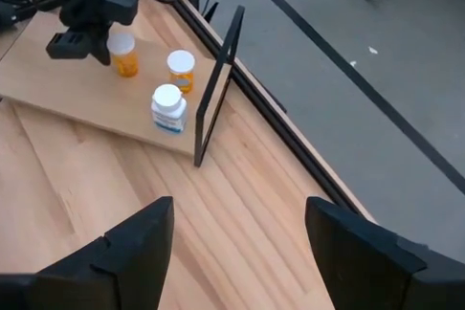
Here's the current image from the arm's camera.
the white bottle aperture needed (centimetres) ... 5.2
